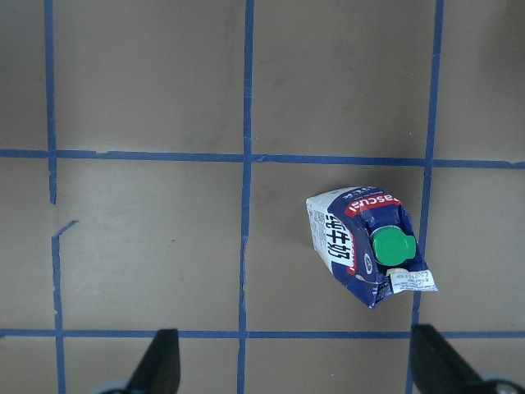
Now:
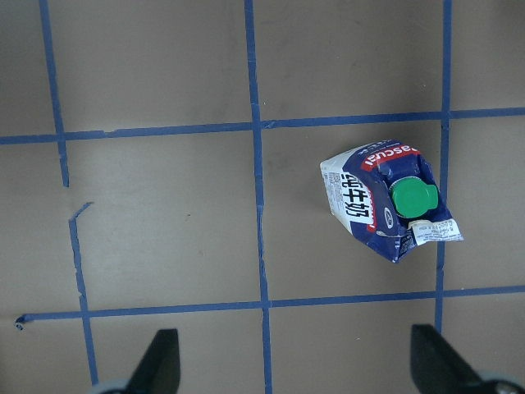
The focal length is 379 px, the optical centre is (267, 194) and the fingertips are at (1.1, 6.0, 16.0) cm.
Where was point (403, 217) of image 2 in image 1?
[382, 264]
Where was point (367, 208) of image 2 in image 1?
[349, 250]
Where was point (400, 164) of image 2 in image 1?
[382, 213]
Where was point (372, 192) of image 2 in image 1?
[354, 236]
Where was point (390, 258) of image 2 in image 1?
[367, 303]
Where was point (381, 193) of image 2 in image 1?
[362, 239]
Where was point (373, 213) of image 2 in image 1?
[354, 257]
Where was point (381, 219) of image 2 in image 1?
[361, 264]
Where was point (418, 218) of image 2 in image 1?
[396, 267]
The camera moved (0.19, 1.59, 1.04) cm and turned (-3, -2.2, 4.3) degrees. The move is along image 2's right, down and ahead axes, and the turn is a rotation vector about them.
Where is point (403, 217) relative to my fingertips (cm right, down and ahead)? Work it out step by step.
In image 1: (382, 264)
Lens distortion: small
Corrected for the turn = (382, 264) rotated by (3, 2.2, -4.3) degrees = (401, 235)
Disparity in y = 235 - 217 = 18 px
Pixels from centre = 235 - 194 = 41 px
Depth = (focal length * move down - pixels from centre * move ahead) / disparity = (379 * 1.59 - 41 * 1.04) / 18 = (602.61 - 42.64) / 18 = 559.97 / 18 = 31.1 cm
Right of the camera = (x - centre x) * depth / focal length = (403 - 267) * 31.1 / 379 = 11.2 cm
Down from the camera = (y - centre y) * depth / focal length = (217 - 194) * 31.1 / 379 = 1.9 cm
From the fingertips = (right, down, depth) - fingertips = (11.2, 1.9, 31.1) - (1.1, 6.0, 16.0) = (10.1, -4.1, 15.1) cm
Would the fingertips close on that exact spot? no
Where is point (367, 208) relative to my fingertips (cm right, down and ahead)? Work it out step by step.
In image 1: (349, 250)
Lens distortion: small, but the point shifts too little to triangulate reliably
Depth by eye: about 35.3 cm
Right of the camera = (x - centre x) * depth / focal length = (367 - 267) * 35.3 / 379 = 9.3 cm
Down from the camera = (y - centre y) * depth / focal length = (208 - 194) * 35.3 / 379 = 1.3 cm
From the fingertips = (right, down, depth) - fingertips = (9.3, 1.3, 35.3) - (1.1, 6.0, 16.0) = (8.2, -4.7, 19.3) cm
Would the fingertips close on that exact spot? no
